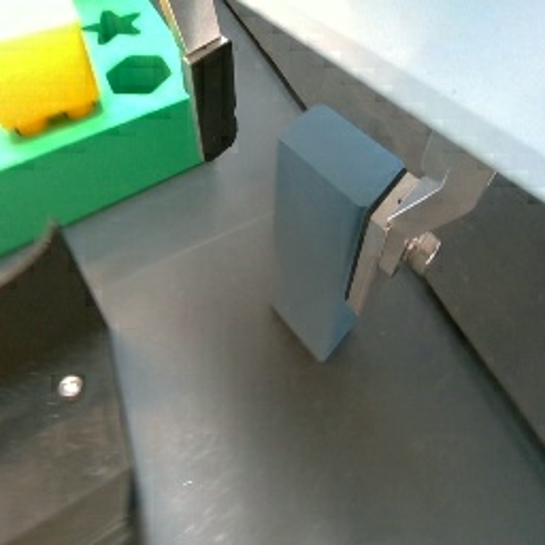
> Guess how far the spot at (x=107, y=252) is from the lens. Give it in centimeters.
That's 24.6 centimeters.
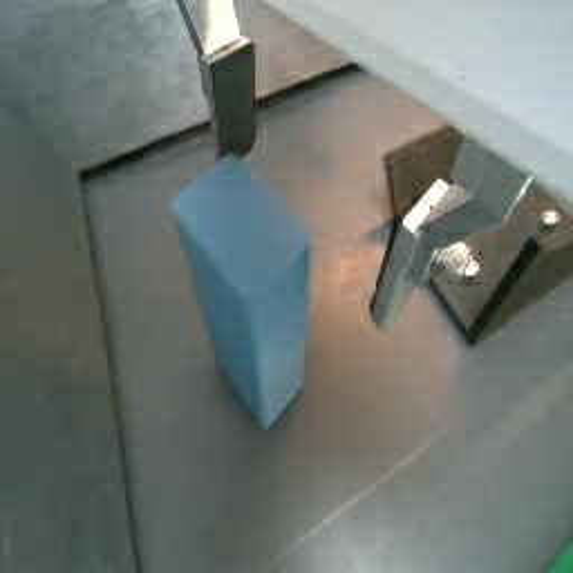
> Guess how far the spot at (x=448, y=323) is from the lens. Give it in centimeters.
That's 22.7 centimeters.
